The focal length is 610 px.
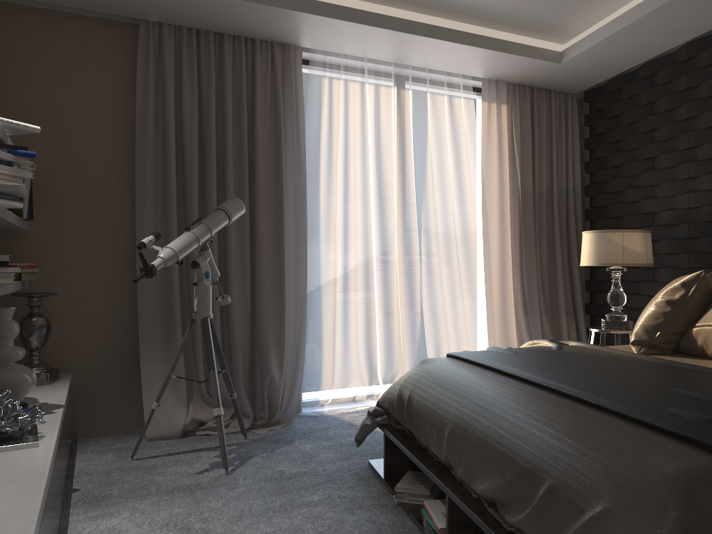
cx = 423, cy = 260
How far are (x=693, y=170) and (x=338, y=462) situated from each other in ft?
9.44

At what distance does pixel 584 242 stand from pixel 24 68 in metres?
3.49

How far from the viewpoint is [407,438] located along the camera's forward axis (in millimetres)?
2659

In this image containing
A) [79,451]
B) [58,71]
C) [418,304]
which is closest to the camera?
[79,451]

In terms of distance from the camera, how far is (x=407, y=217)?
4.54m

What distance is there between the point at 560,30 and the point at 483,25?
1.83 feet

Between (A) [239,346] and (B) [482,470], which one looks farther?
(A) [239,346]

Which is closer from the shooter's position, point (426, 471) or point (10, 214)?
point (426, 471)

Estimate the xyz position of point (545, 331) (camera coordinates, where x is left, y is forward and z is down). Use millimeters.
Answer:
(-990, 4960, 571)

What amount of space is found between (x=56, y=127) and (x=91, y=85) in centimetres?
32

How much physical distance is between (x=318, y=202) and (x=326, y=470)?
1.90 meters

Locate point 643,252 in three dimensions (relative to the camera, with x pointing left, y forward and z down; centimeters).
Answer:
(-138, 382, -5)

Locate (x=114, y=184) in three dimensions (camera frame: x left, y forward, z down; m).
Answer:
(1.86, 3.69, -0.46)

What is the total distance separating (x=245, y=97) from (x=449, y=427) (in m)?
2.71

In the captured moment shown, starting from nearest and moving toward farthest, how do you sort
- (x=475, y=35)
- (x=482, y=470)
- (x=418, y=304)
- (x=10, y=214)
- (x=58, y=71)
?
1. (x=482, y=470)
2. (x=10, y=214)
3. (x=58, y=71)
4. (x=475, y=35)
5. (x=418, y=304)

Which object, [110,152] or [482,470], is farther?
[110,152]

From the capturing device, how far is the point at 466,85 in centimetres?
482

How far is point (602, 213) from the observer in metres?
5.00

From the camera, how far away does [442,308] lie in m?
4.67

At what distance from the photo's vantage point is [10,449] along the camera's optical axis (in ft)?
6.78

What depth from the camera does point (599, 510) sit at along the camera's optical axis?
4.50 ft

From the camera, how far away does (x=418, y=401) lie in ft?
8.27

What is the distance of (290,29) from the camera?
385 centimetres
